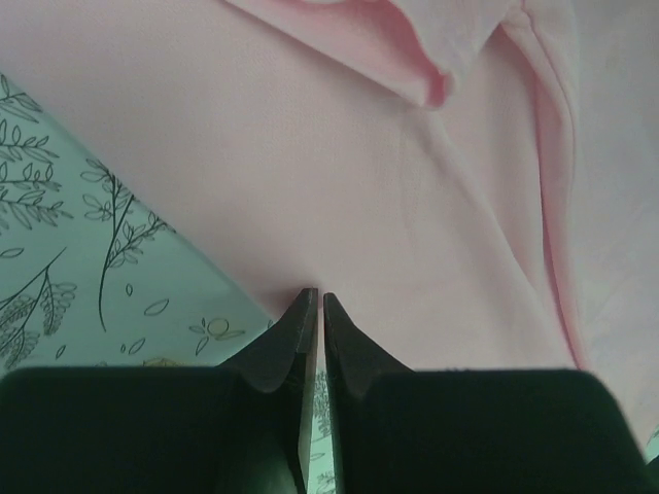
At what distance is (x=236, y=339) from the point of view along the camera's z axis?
0.156 metres

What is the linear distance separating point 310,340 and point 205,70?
8.5 cm

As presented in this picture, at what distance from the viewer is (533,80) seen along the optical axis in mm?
168

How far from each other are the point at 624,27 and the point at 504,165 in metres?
0.079

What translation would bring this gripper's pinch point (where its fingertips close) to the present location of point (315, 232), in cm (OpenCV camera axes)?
(-0.1, -2.5, 0.4)

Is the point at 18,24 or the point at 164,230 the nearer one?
the point at 18,24

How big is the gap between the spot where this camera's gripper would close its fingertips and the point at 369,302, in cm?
3.4

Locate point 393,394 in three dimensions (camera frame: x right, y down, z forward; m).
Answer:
(0.006, 0.012, 0.032)

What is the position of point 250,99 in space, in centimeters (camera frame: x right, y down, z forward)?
(-2.2, -4.8, 12.8)

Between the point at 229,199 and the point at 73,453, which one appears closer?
the point at 73,453

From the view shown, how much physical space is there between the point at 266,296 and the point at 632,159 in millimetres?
206

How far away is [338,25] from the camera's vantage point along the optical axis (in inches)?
4.91

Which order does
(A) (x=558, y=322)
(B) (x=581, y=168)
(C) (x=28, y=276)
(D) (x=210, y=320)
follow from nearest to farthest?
(C) (x=28, y=276) < (D) (x=210, y=320) < (B) (x=581, y=168) < (A) (x=558, y=322)

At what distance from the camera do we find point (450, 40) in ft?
0.395

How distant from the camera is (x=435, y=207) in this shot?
0.171 meters

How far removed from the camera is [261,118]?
0.430ft

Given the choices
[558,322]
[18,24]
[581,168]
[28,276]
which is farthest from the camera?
[558,322]

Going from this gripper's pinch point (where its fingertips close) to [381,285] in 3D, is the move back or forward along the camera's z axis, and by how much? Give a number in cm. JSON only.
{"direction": "forward", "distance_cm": 2.5}

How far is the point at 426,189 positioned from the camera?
16.7cm

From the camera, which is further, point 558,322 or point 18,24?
point 558,322

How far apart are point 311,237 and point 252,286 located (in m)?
0.029

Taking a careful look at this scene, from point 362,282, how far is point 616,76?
0.502 ft

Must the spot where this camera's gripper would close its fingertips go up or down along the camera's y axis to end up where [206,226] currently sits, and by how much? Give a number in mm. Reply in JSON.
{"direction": "up", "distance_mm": 26}

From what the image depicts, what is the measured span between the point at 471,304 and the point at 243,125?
138mm

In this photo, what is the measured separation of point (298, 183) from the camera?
0.144m

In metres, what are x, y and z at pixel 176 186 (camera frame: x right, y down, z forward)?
(-0.046, -0.020, 0.128)

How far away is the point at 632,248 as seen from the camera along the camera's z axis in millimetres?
240
